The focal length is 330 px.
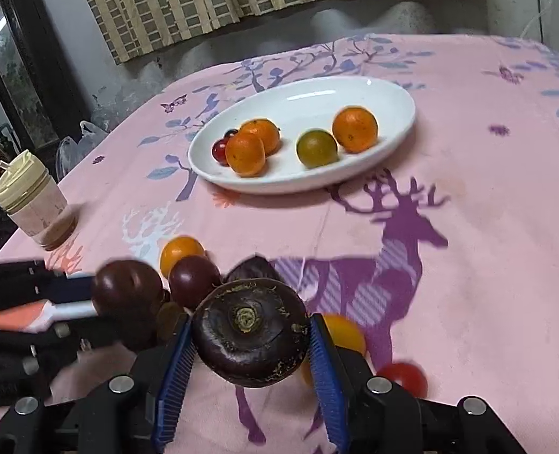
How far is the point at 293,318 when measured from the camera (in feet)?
0.369

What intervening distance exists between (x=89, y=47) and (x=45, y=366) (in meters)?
1.631

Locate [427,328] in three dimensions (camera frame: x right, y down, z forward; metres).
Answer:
(0.085, 0.056, 0.168)

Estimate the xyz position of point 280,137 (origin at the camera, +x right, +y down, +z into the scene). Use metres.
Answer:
(0.002, -0.104, 0.374)

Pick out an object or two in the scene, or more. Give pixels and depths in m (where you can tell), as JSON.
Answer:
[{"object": "lidded jar", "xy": [36, 202], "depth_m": 0.319}, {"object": "red cherry tomato", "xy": [405, 375], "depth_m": 0.129}, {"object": "dark purple water chestnut", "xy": [252, 332]}]

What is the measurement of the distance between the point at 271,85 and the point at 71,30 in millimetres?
1362

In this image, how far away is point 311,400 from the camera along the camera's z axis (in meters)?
0.158

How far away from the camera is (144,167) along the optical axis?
43.3 centimetres

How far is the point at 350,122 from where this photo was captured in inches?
11.13

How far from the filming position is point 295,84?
43.2 centimetres

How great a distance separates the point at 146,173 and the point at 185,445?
1.165 ft

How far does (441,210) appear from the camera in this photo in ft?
0.747

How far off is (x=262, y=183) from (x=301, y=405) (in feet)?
0.548

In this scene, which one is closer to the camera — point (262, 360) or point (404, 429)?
point (404, 429)

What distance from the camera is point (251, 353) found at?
0.327 ft

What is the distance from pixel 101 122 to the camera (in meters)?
1.409

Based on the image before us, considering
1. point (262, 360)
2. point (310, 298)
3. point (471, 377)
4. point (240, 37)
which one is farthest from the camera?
point (240, 37)

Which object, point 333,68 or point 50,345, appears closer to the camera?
point 50,345
